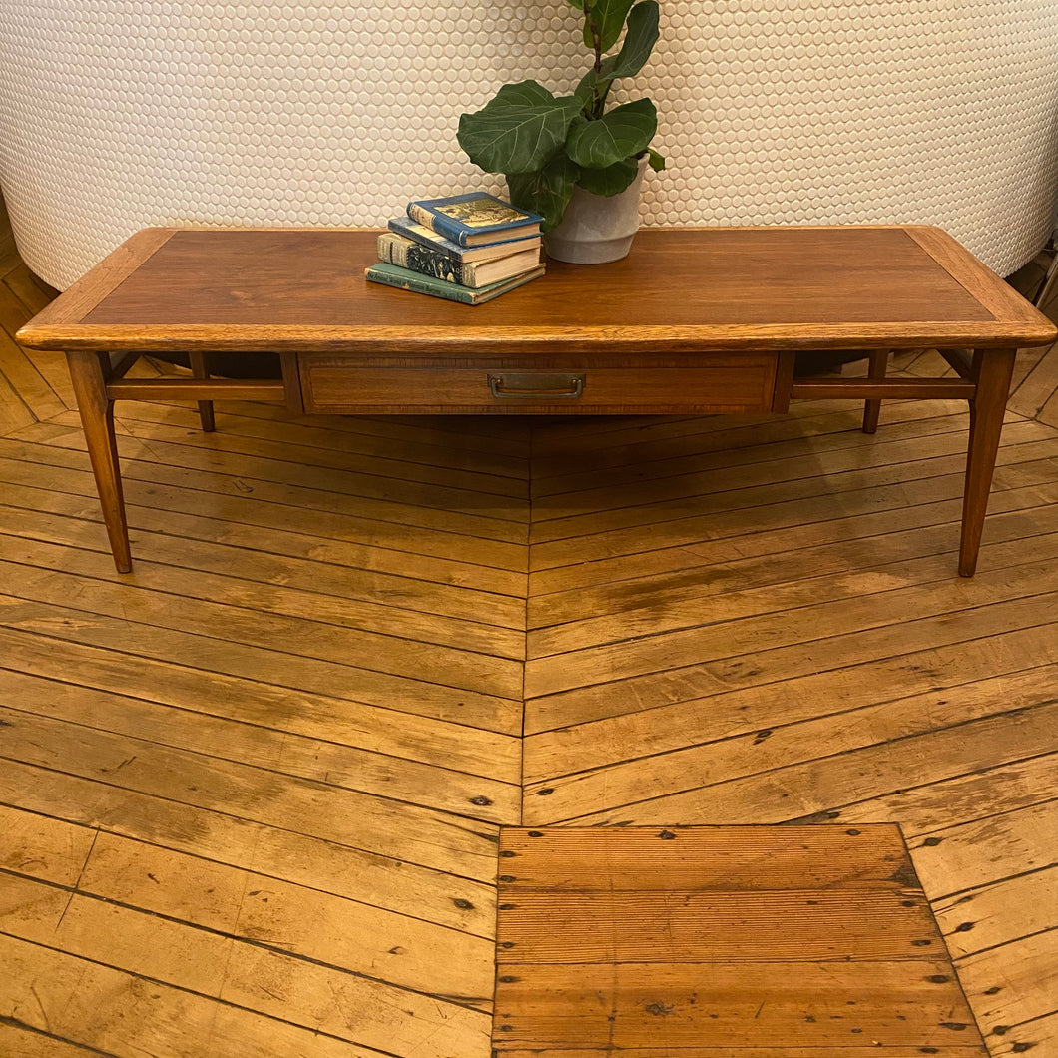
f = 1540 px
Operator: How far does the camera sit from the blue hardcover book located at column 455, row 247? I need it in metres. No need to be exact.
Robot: roughly 2.2 meters
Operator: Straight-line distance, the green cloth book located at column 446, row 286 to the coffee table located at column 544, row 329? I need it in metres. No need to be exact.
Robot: roughly 0.2 meters
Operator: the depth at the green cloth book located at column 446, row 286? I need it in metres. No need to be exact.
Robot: roughly 2.2 meters
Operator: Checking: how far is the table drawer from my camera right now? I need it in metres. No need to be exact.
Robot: roughly 2.2 meters
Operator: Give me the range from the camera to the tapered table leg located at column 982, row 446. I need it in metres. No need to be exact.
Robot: roughly 2.2 meters
